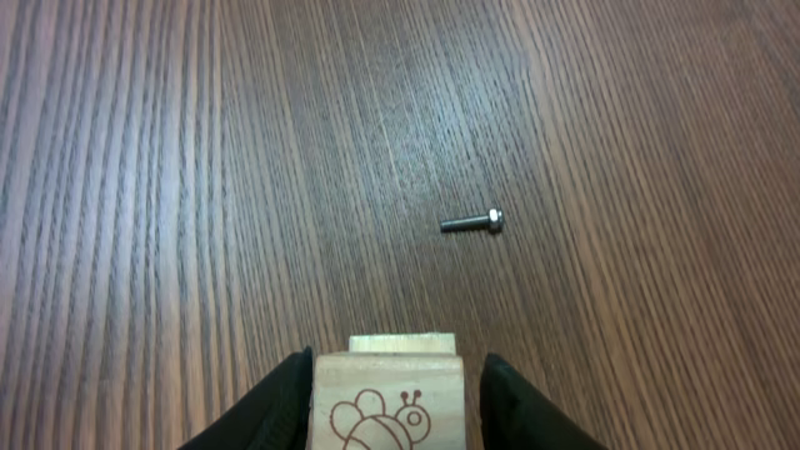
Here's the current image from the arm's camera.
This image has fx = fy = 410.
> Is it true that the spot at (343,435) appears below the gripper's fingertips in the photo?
Yes.
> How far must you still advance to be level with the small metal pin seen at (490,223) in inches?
Approximately 2.4in.
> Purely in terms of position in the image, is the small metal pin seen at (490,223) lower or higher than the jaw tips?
Higher.
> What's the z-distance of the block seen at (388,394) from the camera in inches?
Approximately 3.2in.
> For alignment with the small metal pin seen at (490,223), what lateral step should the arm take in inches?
1.3in to the right.
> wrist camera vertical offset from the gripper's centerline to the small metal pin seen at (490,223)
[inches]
0.4in up.
